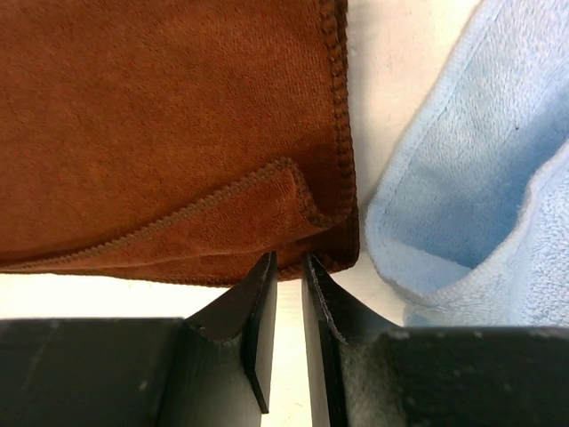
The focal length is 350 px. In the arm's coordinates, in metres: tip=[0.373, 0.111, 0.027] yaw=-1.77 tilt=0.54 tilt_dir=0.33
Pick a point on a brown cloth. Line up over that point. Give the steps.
Brown cloth: pixel (176, 142)
Going straight down, the gripper lands at: (294, 251)
Error right in the image ~ -0.056 m
Error up in the image ~ 0.045 m
Image right, in the arm's axes = (cos(yaw), sin(yaw)) = (cos(-1.77), sin(-1.77)) = (-0.198, -0.980)
Image up, in the arm's axes = (-sin(yaw), cos(yaw)) = (0.980, -0.198)
Move = error right * image right + error up * image up = -0.056 * (-0.198, -0.980) + 0.045 * (0.980, -0.198) = (0.055, 0.046) m
Target = tip + move = (0.373, 0.111) + (0.055, 0.046) = (0.428, 0.157) m
Length of the move = sqrt(0.055**2 + 0.046**2) = 0.072 m
Lined up to begin with (within 0.02 m)? 0.072 >= 0.02, so no
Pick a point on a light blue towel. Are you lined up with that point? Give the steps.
Light blue towel: pixel (467, 224)
Going straight down, the gripper lands at: (294, 251)
Error right in the image ~ 0.067 m
Error up in the image ~ 0.023 m
Image right, in the arm's axes = (cos(yaw), sin(yaw)) = (cos(-1.77), sin(-1.77)) = (-0.198, -0.980)
Image up, in the arm's axes = (-sin(yaw), cos(yaw)) = (0.980, -0.198)
Move = error right * image right + error up * image up = 0.067 * (-0.198, -0.980) + 0.023 * (0.980, -0.198) = (0.009, -0.070) m
Target = tip + move = (0.373, 0.111) + (0.009, -0.070) = (0.382, 0.041) m
Length of the move = sqrt(0.009**2 + (-0.070)**2) = 0.071 m
Lined up (within 0.02 m)? 0.071 >= 0.02, so no
